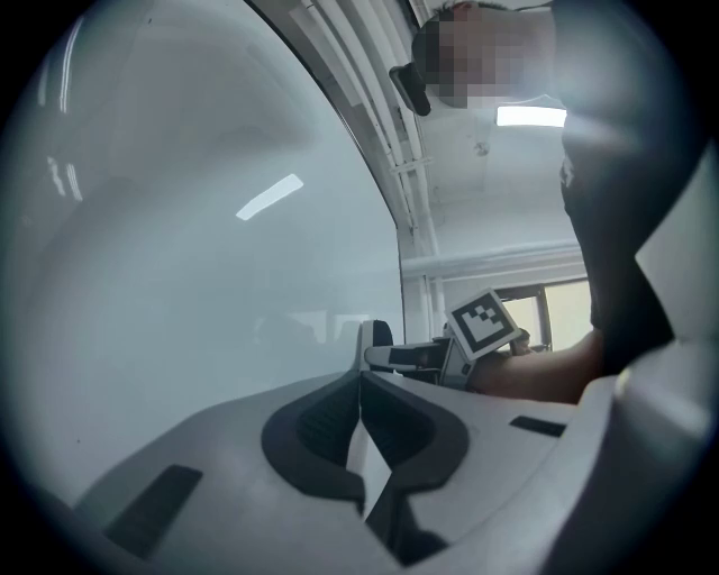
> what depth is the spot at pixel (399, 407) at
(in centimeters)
6.8 cm.
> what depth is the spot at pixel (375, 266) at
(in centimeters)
38.8 cm.
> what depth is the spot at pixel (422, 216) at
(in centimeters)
224.6 cm.
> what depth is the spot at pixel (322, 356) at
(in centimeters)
18.1 cm.
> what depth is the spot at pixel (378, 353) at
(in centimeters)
22.4 cm.
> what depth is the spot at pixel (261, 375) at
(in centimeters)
11.1 cm.
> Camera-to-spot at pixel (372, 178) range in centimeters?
47.4 cm.
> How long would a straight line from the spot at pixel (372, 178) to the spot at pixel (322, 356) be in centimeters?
52.0 cm.
